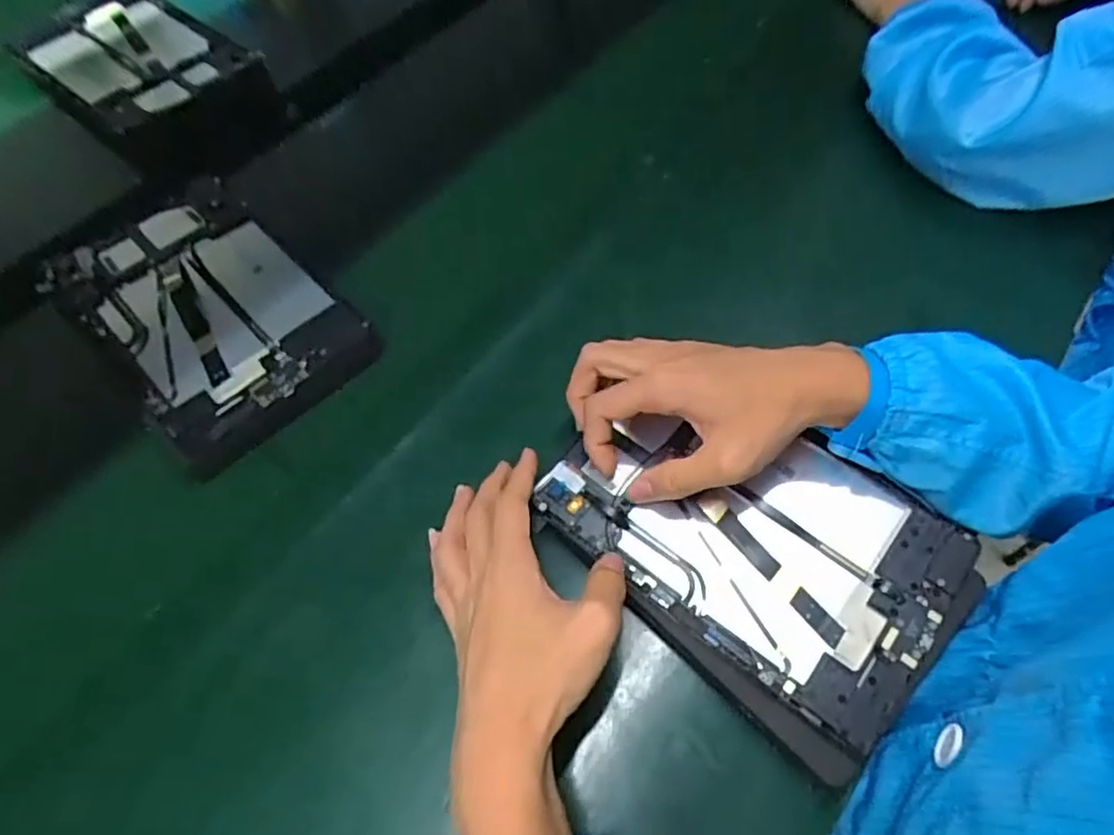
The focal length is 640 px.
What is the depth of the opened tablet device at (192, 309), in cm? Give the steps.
Edge pixels: (130, 224), (290, 423)
Actual size ≈ 19.3 cm
Size in pixels = √((290 - 130)² + (423 - 224)²) = 255 px
Depth = focal length × actual size / size in pixels = 640 × 19.3 / 255 = 48.4 cm
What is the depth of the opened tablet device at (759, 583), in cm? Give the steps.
Edge pixels: (578, 443), (893, 725)
Actual size ≈ 26.1 cm
Size in pixels = √((893 - 578)² + (725 - 443)²) = 423 px
Depth = focal length × actual size / size in pixels = 640 × 26.1 / 423 = 39.5 cm
